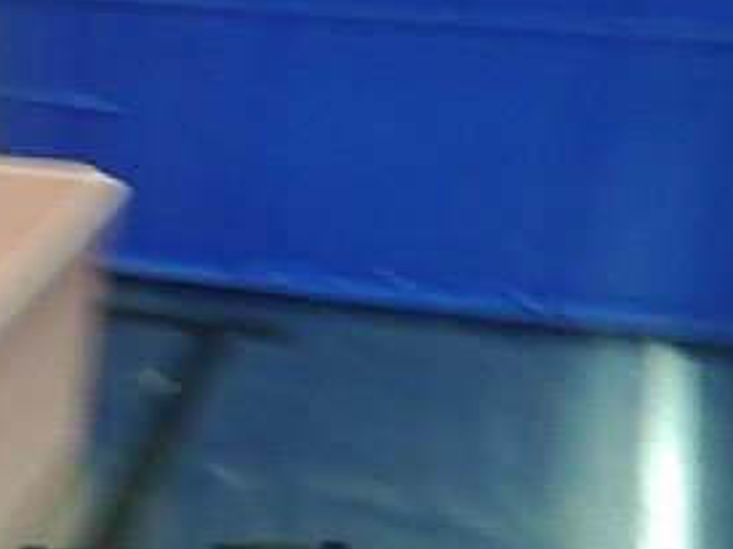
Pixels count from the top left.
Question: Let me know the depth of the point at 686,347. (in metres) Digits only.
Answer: 0.594

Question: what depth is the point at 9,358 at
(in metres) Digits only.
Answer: 0.369

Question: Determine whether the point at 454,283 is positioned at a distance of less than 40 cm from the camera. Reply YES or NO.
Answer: NO

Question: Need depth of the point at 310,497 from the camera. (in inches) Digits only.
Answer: 18.1

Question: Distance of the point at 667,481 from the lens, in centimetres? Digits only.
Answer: 49.2

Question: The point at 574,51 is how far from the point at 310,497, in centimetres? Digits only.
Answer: 21.5

